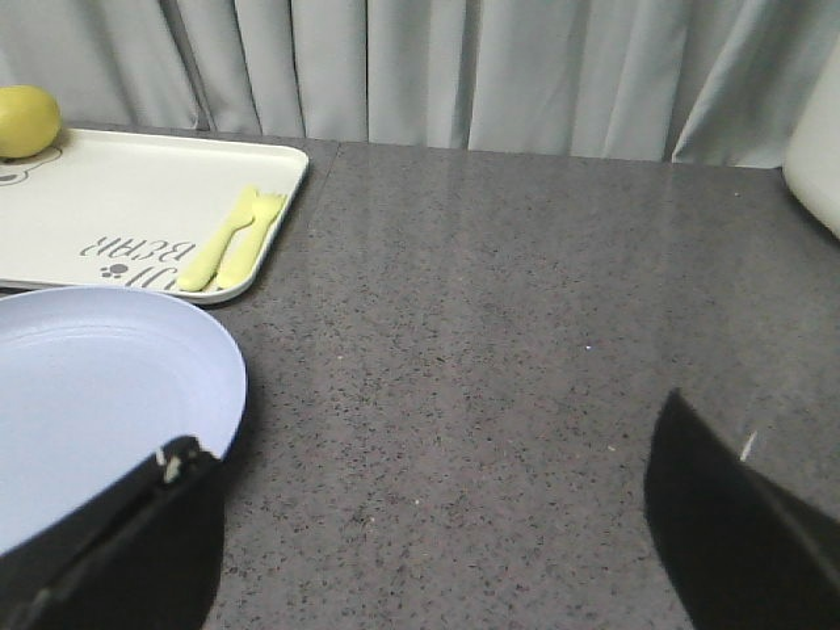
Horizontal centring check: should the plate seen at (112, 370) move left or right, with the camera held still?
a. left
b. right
b
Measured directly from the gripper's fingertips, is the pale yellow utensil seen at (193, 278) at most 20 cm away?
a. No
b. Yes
a
